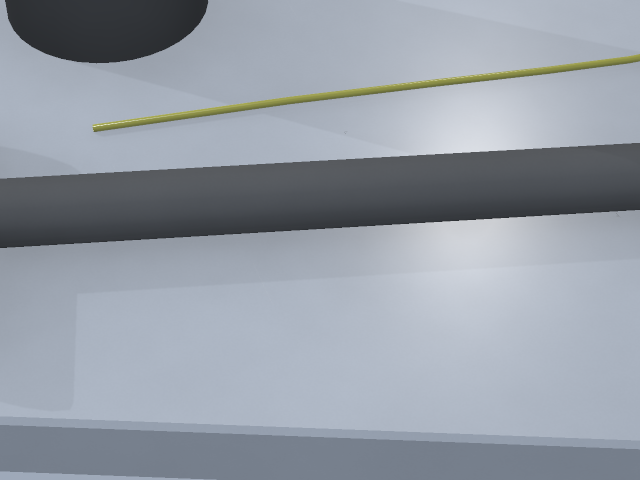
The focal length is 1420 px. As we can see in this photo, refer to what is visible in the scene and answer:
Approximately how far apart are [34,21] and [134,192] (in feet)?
0.408

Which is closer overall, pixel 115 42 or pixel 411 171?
pixel 411 171

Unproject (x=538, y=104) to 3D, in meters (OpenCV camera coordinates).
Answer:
(0.089, -0.055, 0.576)

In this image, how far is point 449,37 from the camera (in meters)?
0.607

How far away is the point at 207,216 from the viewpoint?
503mm

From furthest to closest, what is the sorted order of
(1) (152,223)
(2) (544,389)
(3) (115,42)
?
1. (3) (115,42)
2. (1) (152,223)
3. (2) (544,389)

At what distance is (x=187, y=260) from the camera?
511 millimetres

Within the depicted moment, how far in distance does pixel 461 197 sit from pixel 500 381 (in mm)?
73

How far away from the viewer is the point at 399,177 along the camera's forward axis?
20.00 inches

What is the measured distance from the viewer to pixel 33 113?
1.864 ft

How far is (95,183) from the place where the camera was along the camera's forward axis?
1.648 ft

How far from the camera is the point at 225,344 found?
484 mm

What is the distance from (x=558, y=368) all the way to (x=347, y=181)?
100mm

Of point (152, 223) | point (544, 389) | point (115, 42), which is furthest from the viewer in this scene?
point (115, 42)

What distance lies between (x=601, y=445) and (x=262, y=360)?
0.379ft

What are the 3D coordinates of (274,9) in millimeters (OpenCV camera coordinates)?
(-20, -101, 619)

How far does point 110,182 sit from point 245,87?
99 millimetres

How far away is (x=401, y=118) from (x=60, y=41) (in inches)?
5.72

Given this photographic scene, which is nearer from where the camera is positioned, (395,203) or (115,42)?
(395,203)

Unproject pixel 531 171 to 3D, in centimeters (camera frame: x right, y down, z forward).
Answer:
(7.6, -2.5, 51.1)

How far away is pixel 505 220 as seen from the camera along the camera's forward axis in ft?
1.732

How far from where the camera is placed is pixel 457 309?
0.496 meters
